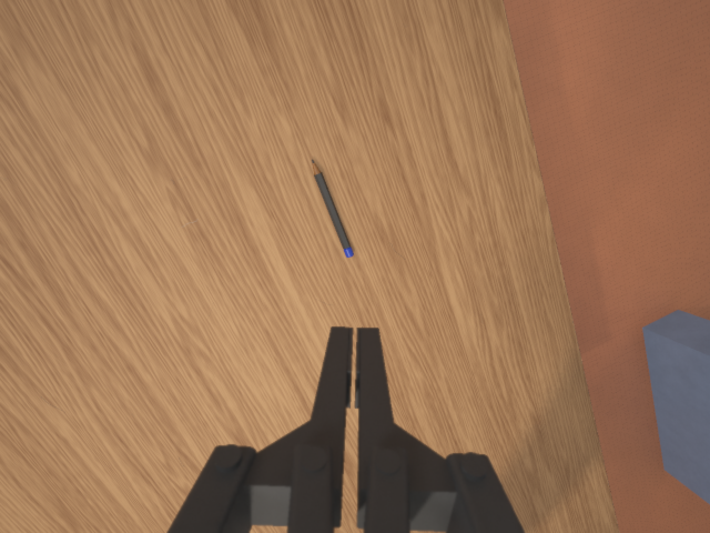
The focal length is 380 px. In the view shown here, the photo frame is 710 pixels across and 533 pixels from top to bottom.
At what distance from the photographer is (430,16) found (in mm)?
329

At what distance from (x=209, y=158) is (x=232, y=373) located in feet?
0.669

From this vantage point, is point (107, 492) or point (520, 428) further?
point (520, 428)

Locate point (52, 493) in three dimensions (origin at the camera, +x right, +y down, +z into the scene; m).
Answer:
(-0.291, 0.219, 0.362)

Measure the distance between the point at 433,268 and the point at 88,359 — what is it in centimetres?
33.5

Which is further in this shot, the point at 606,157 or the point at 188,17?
the point at 606,157

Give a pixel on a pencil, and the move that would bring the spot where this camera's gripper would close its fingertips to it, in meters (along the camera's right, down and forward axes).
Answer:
(332, 210), offset (-0.021, -0.074, 0.238)

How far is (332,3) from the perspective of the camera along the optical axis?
311 millimetres

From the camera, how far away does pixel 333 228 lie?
0.357 m

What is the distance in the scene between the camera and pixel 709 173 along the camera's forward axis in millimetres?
1337

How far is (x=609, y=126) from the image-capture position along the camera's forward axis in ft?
3.968

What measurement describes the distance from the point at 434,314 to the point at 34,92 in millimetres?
392

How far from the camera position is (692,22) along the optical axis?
3.880 feet

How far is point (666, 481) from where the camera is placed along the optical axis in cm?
169.9

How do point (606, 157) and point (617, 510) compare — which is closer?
point (606, 157)

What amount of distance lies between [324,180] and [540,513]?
20.76 inches

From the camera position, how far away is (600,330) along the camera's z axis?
140.7 cm

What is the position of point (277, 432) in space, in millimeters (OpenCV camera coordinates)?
(-81, 175, 397)
